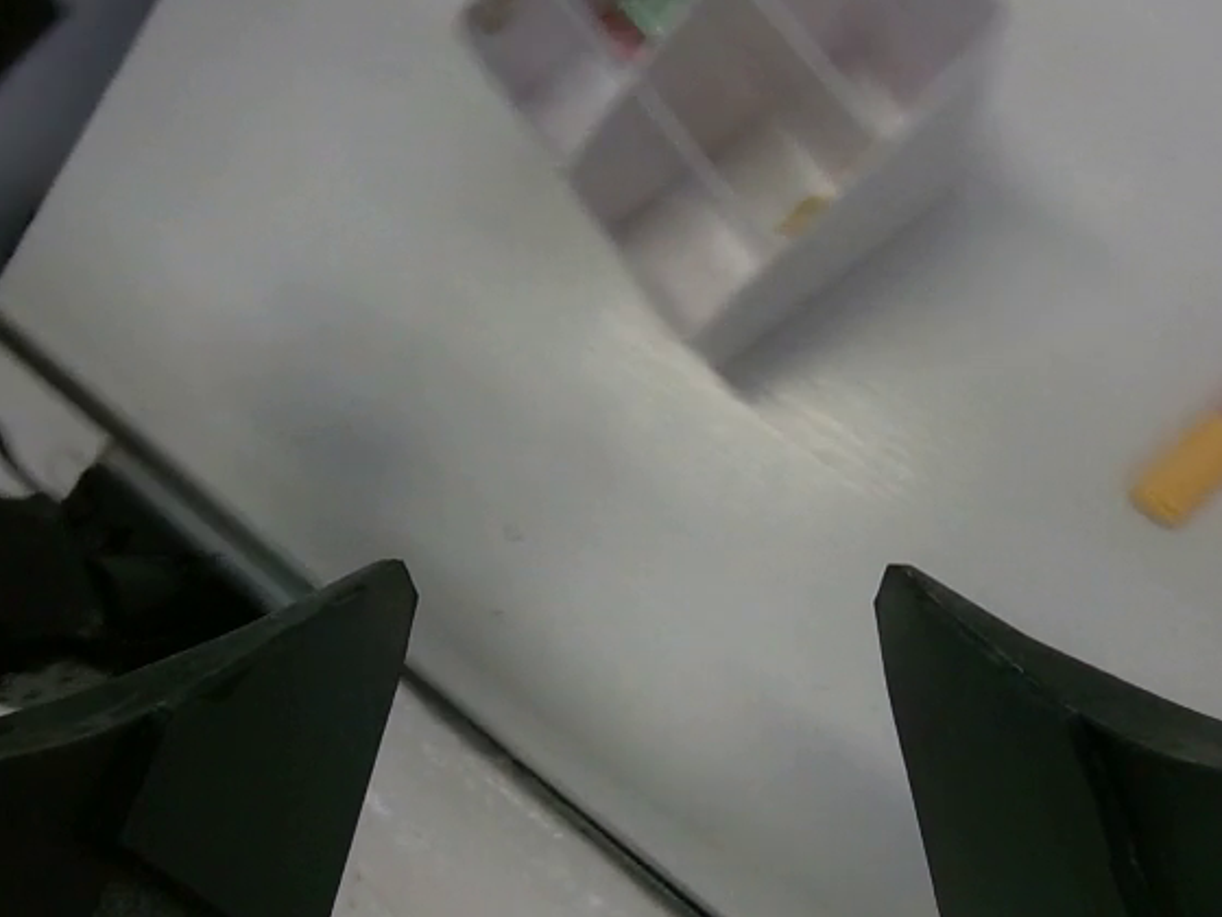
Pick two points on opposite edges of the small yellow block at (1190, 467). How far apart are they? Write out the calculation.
Physical size: about 2.4 cm
Edges: (1171, 447), (1215, 493)
Size in the image = sqrt((1215 - 1171)^2 + (493 - 447)^2) = 64 px
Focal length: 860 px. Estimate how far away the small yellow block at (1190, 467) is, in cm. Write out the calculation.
Depth = focal length * physical size / size in the image = 860 * 2.4 / 64 = 32.2 cm
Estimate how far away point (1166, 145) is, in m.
0.36
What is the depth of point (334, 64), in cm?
48.2
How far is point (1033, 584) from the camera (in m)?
0.36
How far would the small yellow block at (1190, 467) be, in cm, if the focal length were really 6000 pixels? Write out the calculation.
Depth = focal length * physical size / size in the image = 6000 * 2.4 / 64 = 225.0 cm
